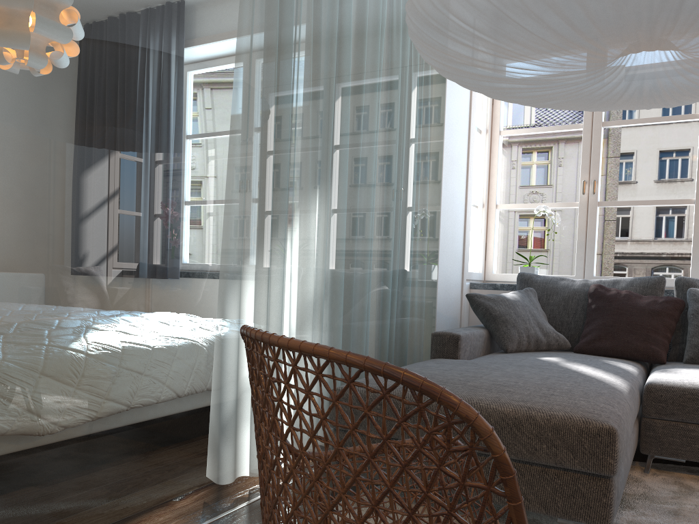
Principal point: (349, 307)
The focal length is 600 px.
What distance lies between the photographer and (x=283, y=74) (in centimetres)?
215

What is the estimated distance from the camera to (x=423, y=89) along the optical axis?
3269 mm

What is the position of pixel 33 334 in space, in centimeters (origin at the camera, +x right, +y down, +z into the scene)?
(-72, 6, 137)

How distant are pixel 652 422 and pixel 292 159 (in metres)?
1.85

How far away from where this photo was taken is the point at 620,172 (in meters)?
55.9

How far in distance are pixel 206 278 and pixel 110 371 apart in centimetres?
43

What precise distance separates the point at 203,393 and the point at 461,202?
253cm

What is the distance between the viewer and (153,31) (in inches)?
64.2

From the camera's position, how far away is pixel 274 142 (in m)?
2.13

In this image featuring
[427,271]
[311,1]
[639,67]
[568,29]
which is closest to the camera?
[568,29]

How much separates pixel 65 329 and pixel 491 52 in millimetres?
1389

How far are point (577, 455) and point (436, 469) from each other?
1336 millimetres

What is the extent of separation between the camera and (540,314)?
345 centimetres

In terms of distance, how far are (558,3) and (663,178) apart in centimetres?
5980

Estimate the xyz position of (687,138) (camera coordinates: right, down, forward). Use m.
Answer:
(29.19, -14.55, 52.10)

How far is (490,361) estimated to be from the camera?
111 inches

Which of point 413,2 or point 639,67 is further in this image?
point 639,67

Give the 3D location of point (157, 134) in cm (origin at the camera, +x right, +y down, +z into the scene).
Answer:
(-53, -48, 166)

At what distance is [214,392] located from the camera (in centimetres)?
192

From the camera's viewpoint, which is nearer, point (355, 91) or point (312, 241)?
point (312, 241)

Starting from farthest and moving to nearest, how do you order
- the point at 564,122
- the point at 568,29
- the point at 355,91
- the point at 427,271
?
1. the point at 564,122
2. the point at 427,271
3. the point at 355,91
4. the point at 568,29

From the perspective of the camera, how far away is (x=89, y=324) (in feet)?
4.93

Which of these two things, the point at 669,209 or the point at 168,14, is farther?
the point at 669,209
